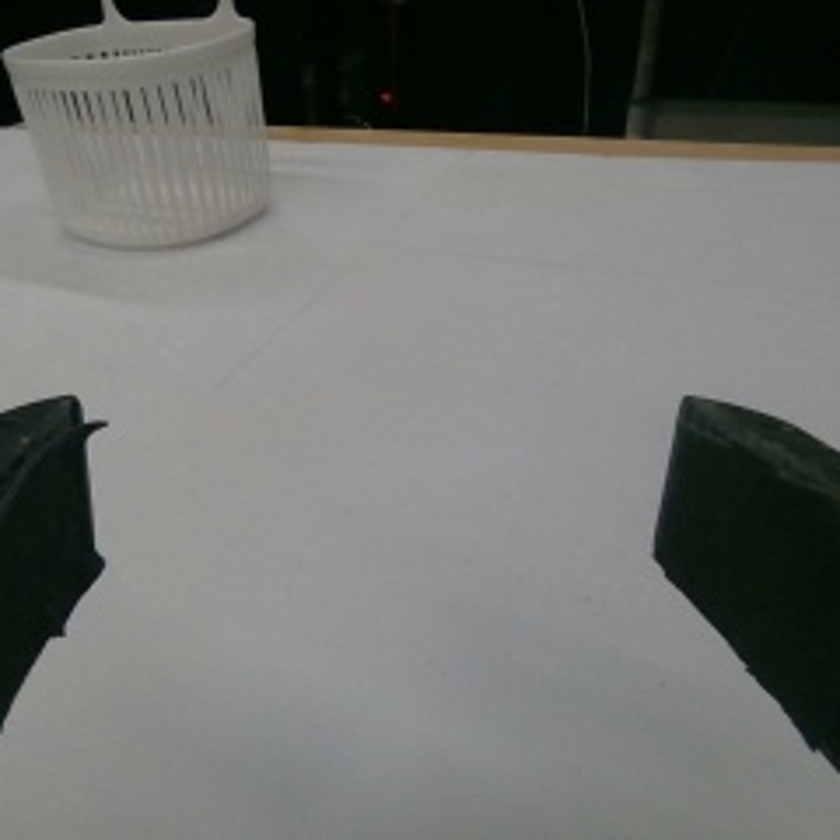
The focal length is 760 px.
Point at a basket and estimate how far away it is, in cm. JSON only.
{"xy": [138, 92], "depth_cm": 34.3}
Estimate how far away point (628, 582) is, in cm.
18.6
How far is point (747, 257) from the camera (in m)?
0.319
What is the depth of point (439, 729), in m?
0.161
